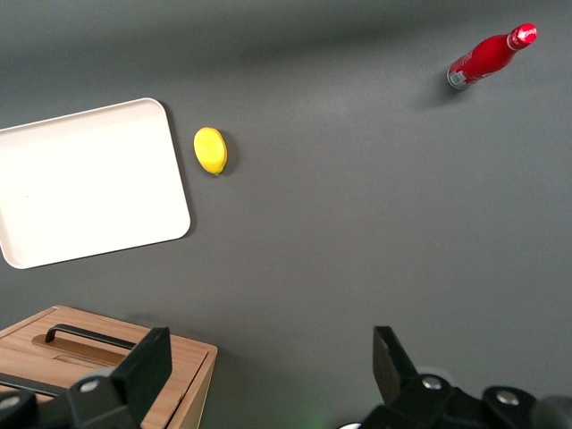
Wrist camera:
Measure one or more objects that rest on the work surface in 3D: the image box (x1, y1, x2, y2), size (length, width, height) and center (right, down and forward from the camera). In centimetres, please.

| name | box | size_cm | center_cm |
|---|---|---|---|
| red bottle | [447, 23, 537, 89] | [4.8, 4.8, 18.1] | [30.9, -24.0, 54.1] |

